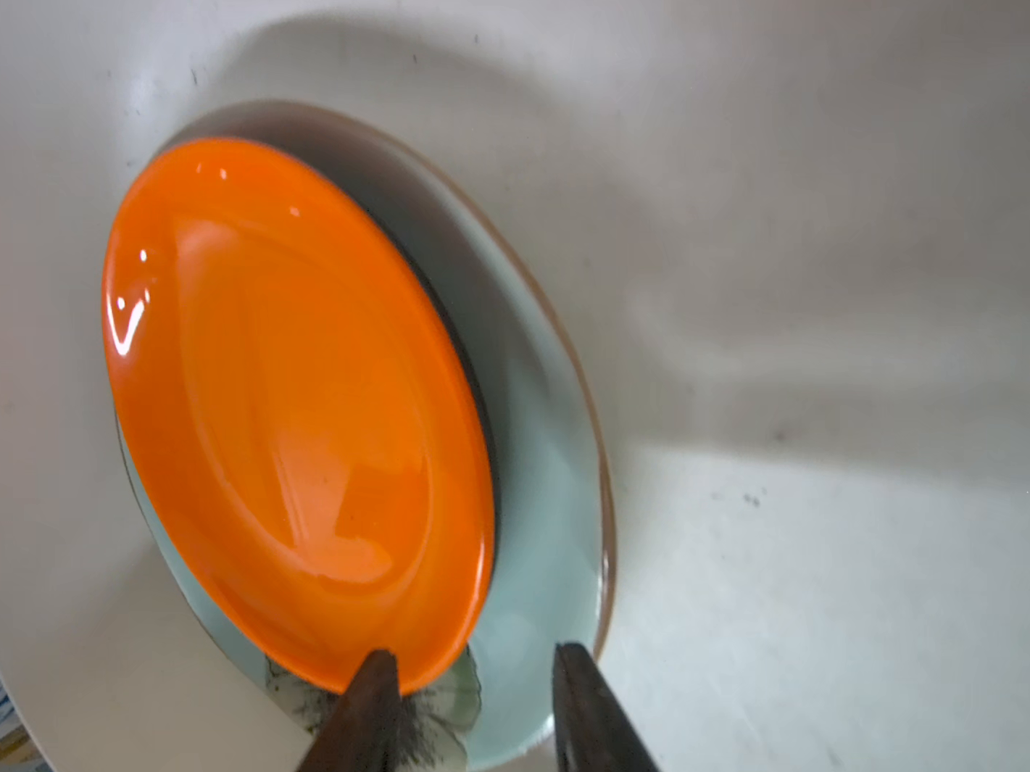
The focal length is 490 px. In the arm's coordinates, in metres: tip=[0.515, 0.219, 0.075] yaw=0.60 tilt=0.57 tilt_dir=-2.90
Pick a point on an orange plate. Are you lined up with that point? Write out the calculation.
Orange plate: at (296, 407)
Where the gripper would land: (535, 583)
Error right in the picture ≈ -0.077 m
Error up in the picture ≈ 0.032 m
Picture right, in the arm's axes = (cos(yaw), sin(yaw)) = (cos(0.60), sin(0.60)) = (0.825, 0.565)
Picture up, in the arm's axes = (-sin(yaw), cos(yaw)) = (-0.565, 0.825)
Move = error right × picture right + error up × picture up = -0.077 × (0.825, 0.565) + 0.032 × (-0.565, 0.825) = (-0.082, -0.017) m
Target = tip + move = (0.515, 0.219) + (-0.082, -0.017) = (0.433, 0.202) m
Distance to move = √((-0.082)² + (-0.017)²) = 0.084 m
Lined up (within 0.02 m)? 0.084 ≥ 0.02, so no
